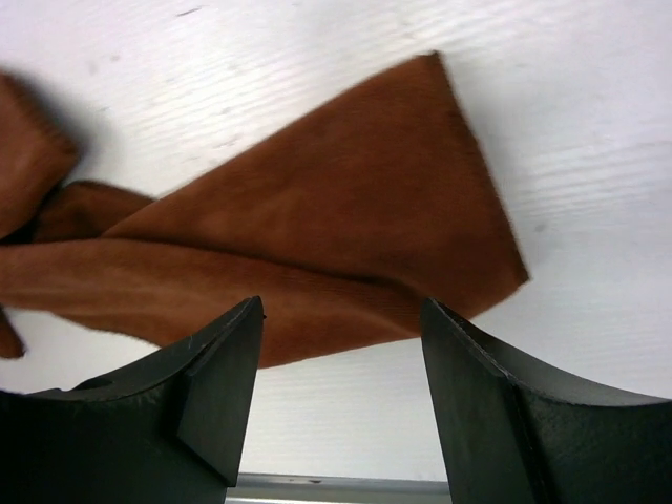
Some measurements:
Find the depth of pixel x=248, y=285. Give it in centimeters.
20.0 centimeters

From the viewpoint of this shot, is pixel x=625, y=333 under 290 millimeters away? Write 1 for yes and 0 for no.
1

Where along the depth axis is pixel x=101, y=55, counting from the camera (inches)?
7.8 inches

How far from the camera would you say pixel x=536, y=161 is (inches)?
6.5 inches

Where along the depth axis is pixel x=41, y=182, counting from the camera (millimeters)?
212 millimeters

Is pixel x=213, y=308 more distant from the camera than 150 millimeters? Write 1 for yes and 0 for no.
1

